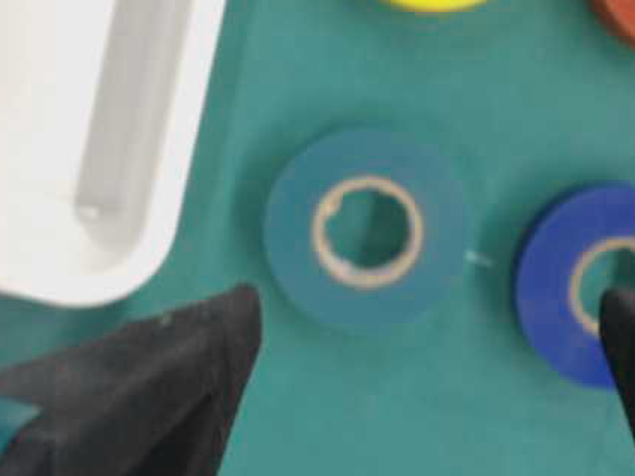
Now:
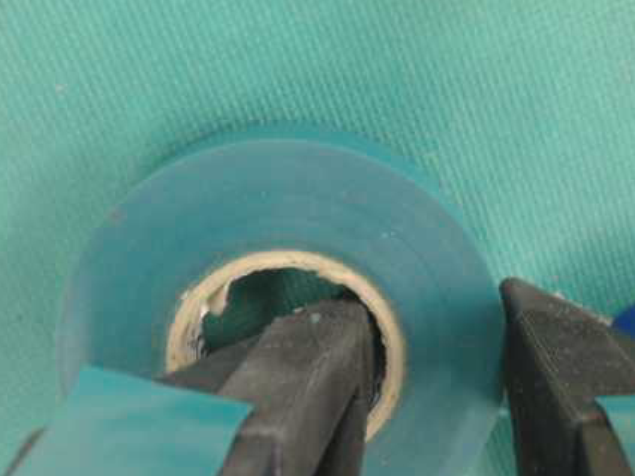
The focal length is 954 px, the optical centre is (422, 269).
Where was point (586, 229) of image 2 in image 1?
[517, 162]
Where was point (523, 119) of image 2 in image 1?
[479, 111]
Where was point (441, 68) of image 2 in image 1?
[437, 90]
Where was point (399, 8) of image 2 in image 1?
[415, 65]
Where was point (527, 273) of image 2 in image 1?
[491, 186]
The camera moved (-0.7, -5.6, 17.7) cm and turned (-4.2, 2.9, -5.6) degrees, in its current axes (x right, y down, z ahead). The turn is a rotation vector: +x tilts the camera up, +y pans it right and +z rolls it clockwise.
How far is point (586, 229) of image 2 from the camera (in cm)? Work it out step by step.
In image 1: (517, 162)
Lens distortion: small
Without the rotation = (517, 162) rotated by (4.2, -2.9, 5.6) degrees = (483, 99)
Shift in y = 99 - 229 = -130 px
Pixels from centre = 99 - 269 = -170 px
Depth = (focal length × move down - pixels from centre × move ahead) / shift = (954 × (-5.6) - (-170) × 17.7) / (-130) = (-5342.4 - (-3009)) / (-130) = -2333.4 / (-130) = 17.9 cm
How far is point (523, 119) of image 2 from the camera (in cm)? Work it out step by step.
In image 1: (479, 111)
Lens distortion: small
Without the rotation = (479, 111) rotated by (4.2, -2.9, 5.6) degrees = (450, 43)
Shift in y = 43 - 119 = -76 px
Pixels from centre = 43 - 269 = -226 px
Depth = (focal length × move down - pixels from centre × move ahead) / shift = (954 × (-5.6) - (-226) × 17.7) / (-76) = (-5342.4 - (-4000.2)) / (-76) = -1342.2 / (-76) = 17.7 cm
